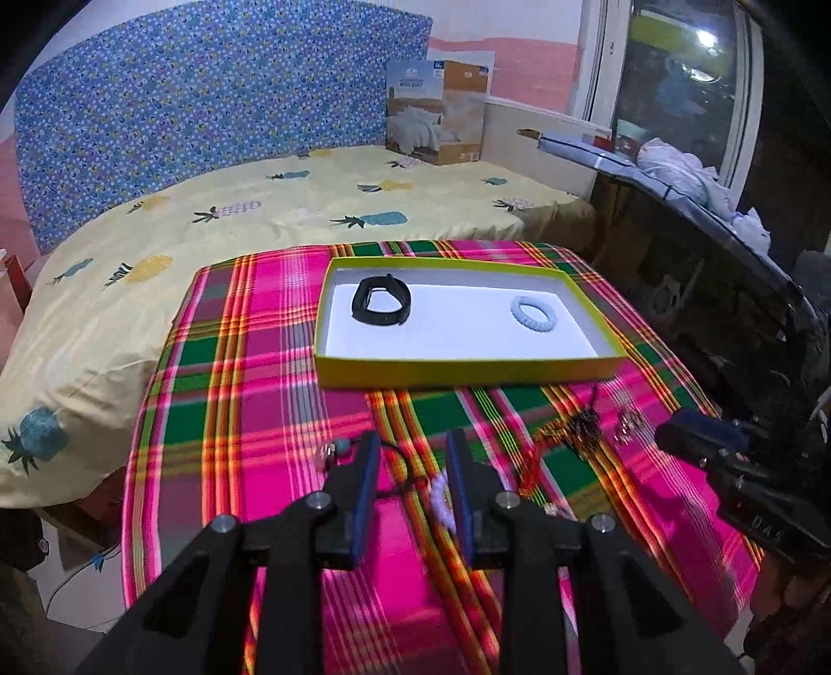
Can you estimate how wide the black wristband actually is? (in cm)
5.5 cm or so.
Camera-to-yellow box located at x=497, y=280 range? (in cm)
Maybe 35.6 cm.
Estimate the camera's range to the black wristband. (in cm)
The depth is 32.0 cm.
